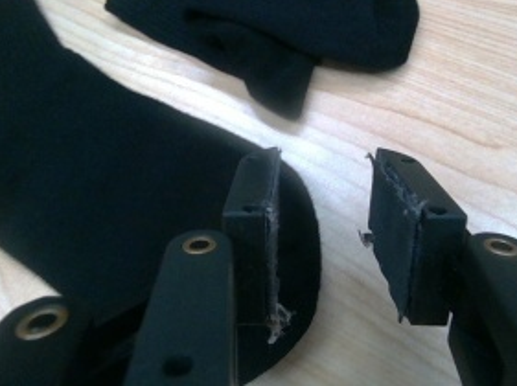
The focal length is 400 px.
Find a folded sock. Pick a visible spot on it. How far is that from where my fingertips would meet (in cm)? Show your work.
Where the fingertips would meet: at (318, 188), depth ≈ 11.2 cm
Folded sock: at (284, 8), depth ≈ 17.1 cm
Ahead = object depth − fingertip depth = 17.1 − 11.2 = 5.9 cm
Right of the fingertips ≈ -1.0 cm
Down from the fingertips ≈ -7.4 cm
Distance = √(ahead² + right² + down²) = √(5.9² + (-1.0)² + (-7.4)²) = 9.5 cm
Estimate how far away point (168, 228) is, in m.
0.140
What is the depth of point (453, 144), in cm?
15.6
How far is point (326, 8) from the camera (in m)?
0.176
